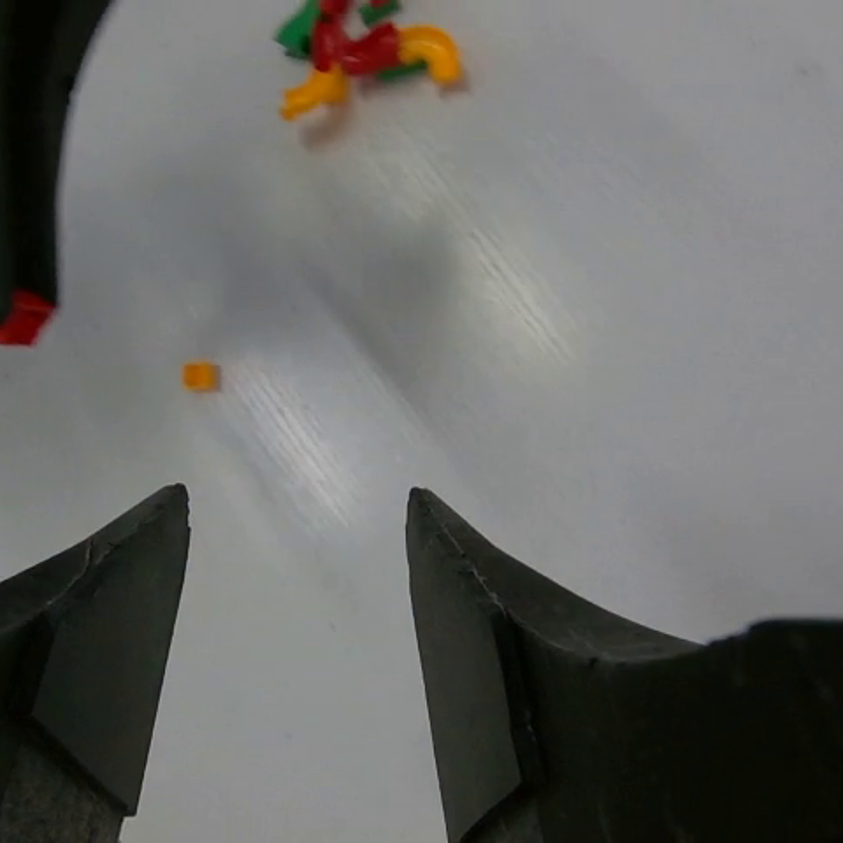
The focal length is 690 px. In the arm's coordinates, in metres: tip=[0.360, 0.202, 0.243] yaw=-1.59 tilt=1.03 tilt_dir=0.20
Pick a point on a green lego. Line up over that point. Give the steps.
Green lego: pixel (295, 34)
Going straight down, the gripper lands at: (468, 499)
Error right in the picture ≈ -0.092 m
Error up in the picture ≈ 0.277 m
Picture right, in the arm's axes = (cos(yaw), sin(yaw)) = (cos(-1.59), sin(-1.59)) = (-0.019, -1.000)
Picture up, in the arm's axes = (-sin(yaw), cos(yaw)) = (1.000, -0.019)
Move = error right · picture right + error up · picture up = -0.092 · (-0.019, -1.000) + 0.277 · (1.000, -0.019) = (0.279, 0.087) m
Goal = tip + move = (0.360, 0.202) + (0.279, 0.087) = (0.639, 0.289) m
Distance to move = √(0.279² + 0.087²) = 0.292 m
Lined up before the move (within 0.02 m)? 0.292 ≥ 0.02, so no
